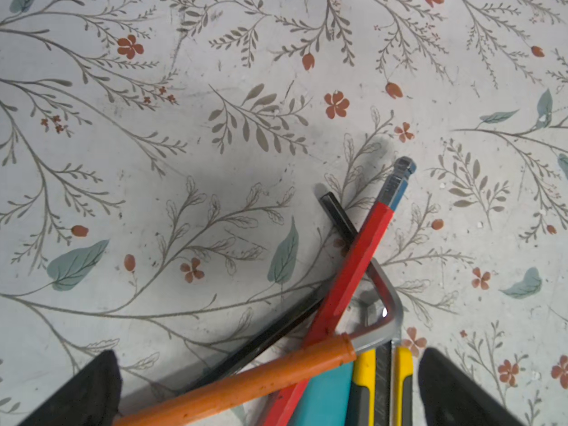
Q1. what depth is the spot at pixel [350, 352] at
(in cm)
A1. about 14.6 cm

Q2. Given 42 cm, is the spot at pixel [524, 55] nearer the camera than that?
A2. yep

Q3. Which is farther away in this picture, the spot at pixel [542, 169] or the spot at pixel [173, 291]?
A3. the spot at pixel [542, 169]

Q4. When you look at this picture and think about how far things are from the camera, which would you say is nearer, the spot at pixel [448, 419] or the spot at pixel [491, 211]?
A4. the spot at pixel [448, 419]

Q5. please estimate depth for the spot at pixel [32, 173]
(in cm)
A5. about 15.7 cm

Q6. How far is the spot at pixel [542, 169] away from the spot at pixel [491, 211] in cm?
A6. about 4.7 cm

